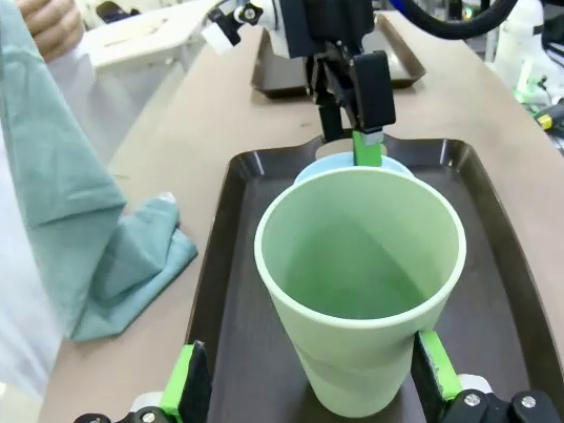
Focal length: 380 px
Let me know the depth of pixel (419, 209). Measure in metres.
The depth is 0.166 meters.
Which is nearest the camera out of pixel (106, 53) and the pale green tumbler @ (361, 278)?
That would be the pale green tumbler @ (361, 278).
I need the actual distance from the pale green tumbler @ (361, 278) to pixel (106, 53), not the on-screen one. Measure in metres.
About 1.171 meters, straight-line.
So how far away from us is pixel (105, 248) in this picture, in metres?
Estimated at 0.300 meters.
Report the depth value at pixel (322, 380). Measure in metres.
Close to 0.180 meters.
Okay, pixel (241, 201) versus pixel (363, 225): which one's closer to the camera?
Pixel (363, 225), it seems.
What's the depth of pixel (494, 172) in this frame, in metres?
About 0.409 meters from the camera.
